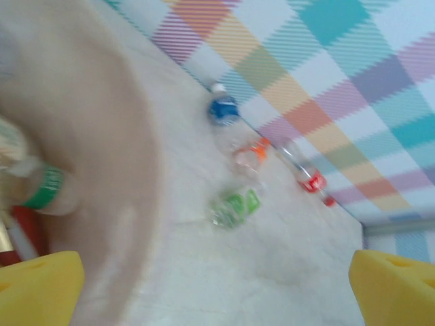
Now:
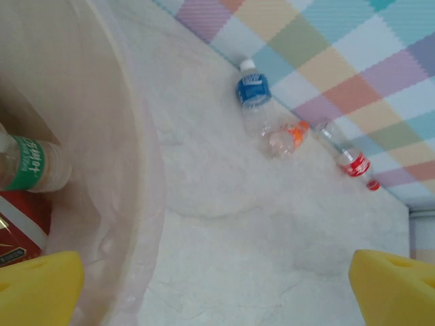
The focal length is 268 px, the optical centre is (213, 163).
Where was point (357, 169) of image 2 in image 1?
[315, 185]
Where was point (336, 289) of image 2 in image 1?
[295, 297]
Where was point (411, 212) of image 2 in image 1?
[364, 228]
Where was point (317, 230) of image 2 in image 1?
[278, 241]
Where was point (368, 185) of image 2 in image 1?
[325, 201]
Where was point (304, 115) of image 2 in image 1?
[267, 135]
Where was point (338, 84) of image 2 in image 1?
[296, 107]
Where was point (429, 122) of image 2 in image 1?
[373, 144]
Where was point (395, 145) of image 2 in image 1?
[347, 165]
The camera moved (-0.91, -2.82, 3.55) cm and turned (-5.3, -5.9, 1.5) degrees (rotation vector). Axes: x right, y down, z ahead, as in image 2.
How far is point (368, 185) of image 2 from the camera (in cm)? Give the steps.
In image 1: (325, 201)
Lens distortion: small
Corrected for the turn = (325, 201) rotated by (5.3, 5.9, -1.5) degrees = (359, 174)
Disparity in y = 174 - 185 = -11 px
Pixels from centre = 174 - 163 = 11 px
Depth = (focal length * move down - pixels from centre * move ahead) / disparity = (268 * (-2.82) - 11 * 3.55) / (-11) = (-755.76 - 39.05) / (-11) = -794.81 / (-11) = 72.3 cm
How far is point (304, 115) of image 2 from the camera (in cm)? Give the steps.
In image 1: (267, 135)
Lens distortion: small
Corrected for the turn = (267, 135) rotated by (5.3, 5.9, -1.5) degrees = (296, 107)
Disparity in x = 296 - 304 = -8 px, too small to triangulate
Depth ≈ 67.9 cm
